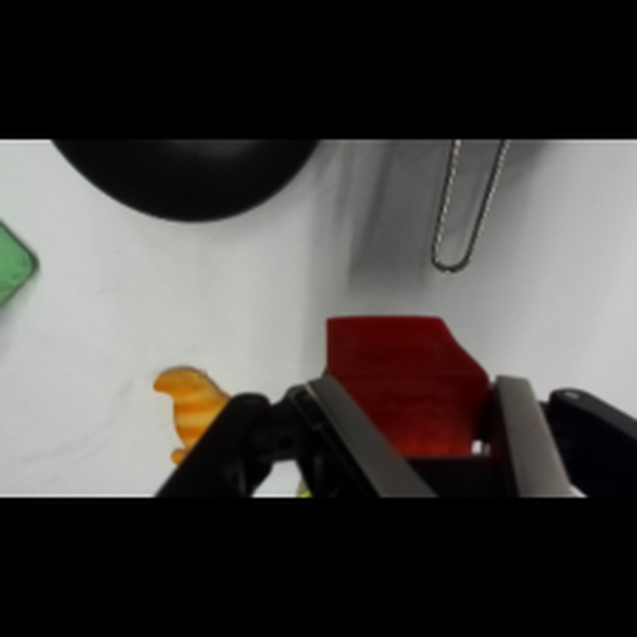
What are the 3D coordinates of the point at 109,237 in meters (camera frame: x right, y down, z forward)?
(-0.168, -0.068, 0.274)

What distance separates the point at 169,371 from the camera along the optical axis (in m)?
0.312

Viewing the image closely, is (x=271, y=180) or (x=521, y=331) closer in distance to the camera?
(x=271, y=180)

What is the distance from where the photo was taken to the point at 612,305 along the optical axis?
0.901ft

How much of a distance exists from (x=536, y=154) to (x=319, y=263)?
0.558 ft

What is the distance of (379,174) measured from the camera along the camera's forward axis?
0.250 metres

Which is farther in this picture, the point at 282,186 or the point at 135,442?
the point at 135,442

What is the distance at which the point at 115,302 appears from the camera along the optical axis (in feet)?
0.962

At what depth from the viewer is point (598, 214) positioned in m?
0.252

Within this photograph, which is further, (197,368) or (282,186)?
(197,368)

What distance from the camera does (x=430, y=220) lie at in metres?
0.259

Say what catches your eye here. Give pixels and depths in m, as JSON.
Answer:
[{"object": "white table", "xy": [129, 305], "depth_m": 0.293}, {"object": "black bowl", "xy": [186, 174], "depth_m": 0.238}]

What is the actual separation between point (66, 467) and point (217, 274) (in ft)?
0.900

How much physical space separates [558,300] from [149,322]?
34.0 cm

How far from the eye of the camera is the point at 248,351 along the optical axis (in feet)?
0.995

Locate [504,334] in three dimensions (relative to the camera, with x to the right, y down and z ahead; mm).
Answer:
(154, 9, 287)

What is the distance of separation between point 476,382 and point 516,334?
0.201 meters

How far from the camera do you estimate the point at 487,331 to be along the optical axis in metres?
0.287
